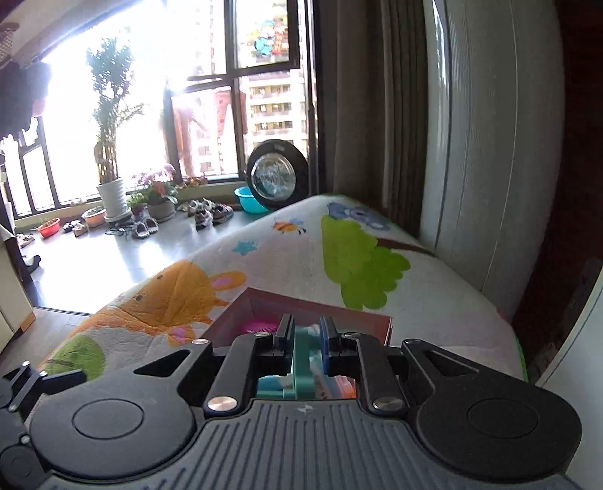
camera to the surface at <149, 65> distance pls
About 1.91 m from the camera.
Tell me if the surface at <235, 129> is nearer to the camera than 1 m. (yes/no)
no
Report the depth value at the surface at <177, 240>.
That's 1.90 m.
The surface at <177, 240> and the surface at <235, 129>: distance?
Around 1.14 m.
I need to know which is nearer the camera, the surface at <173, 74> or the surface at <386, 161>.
The surface at <386, 161> is closer to the camera.
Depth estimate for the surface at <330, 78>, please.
The camera is 0.67 m from the surface at <330, 78>.
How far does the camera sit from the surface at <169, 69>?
Its depth is about 1.97 m.
